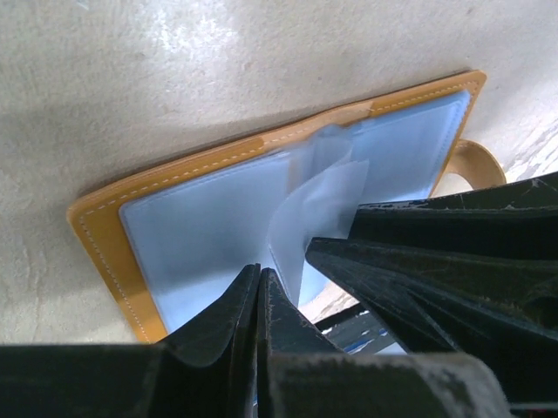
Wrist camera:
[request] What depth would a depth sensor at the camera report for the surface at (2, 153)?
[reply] 8.4 centimeters
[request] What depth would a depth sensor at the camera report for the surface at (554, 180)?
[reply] 11.1 centimeters
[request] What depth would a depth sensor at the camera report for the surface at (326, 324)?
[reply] 27.3 centimeters
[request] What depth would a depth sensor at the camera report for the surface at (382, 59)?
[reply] 12.2 centimeters
